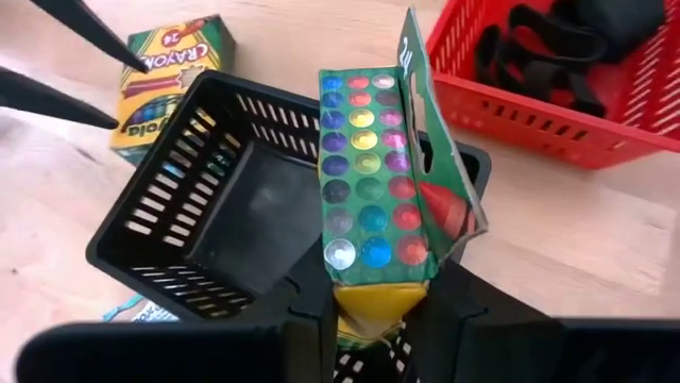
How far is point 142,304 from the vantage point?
203 millimetres

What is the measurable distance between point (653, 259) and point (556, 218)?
0.045 metres

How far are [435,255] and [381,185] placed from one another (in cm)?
2.1

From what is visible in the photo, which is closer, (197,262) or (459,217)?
(459,217)

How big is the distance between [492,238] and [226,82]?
0.524 feet

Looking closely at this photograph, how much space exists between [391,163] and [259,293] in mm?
135

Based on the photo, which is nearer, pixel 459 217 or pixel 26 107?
pixel 459 217

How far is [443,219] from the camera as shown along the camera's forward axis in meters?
0.073

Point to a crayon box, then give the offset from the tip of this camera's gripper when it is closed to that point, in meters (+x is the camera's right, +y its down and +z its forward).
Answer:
[388,181], offset (0.002, -0.021, -0.024)

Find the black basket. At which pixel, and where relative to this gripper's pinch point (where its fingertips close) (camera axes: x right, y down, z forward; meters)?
[201,202], offset (-0.093, -0.011, 0.097)

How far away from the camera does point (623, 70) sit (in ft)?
0.642

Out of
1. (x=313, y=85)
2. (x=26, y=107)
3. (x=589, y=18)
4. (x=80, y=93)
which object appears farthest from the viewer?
(x=80, y=93)

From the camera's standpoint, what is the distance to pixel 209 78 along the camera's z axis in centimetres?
17.7

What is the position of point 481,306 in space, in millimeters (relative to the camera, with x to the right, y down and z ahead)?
(26, 21, 62)

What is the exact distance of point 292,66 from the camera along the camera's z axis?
0.805 feet

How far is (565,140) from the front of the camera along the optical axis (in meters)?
0.162

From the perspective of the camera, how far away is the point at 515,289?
171 mm

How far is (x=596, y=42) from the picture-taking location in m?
0.184

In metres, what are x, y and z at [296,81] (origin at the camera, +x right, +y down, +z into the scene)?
(-0.029, -0.075, 0.240)
